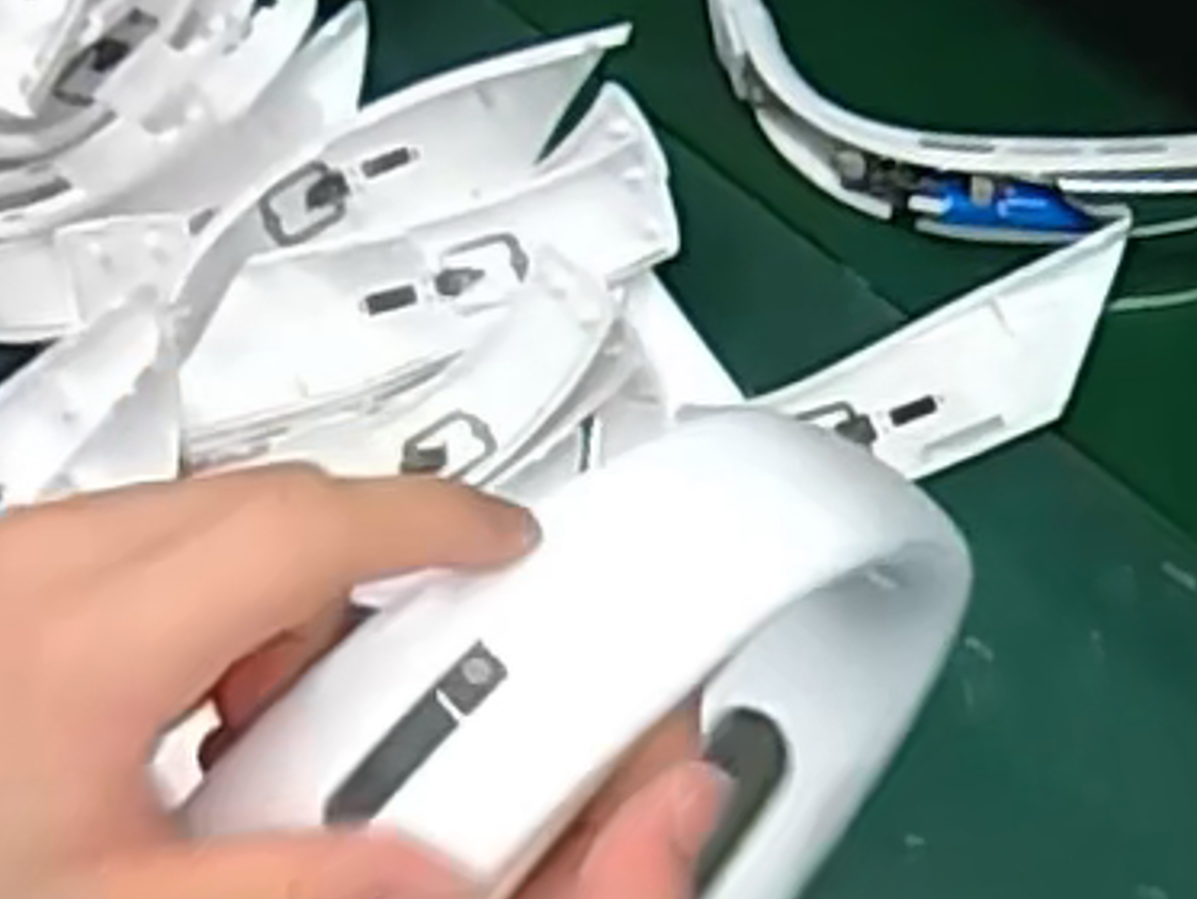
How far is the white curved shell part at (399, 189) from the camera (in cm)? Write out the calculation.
Endpoints: (167, 288), (622, 44)
Physical size ~ 17.8 cm
Size in pixels = sqrt((622 - 167)**2 + (288 - 44)**2) = 516 px
Focal length ~ 1850 px
Depth = focal length * physical size / size in pixels = 1850 * 17.8 / 516 = 63.8 cm
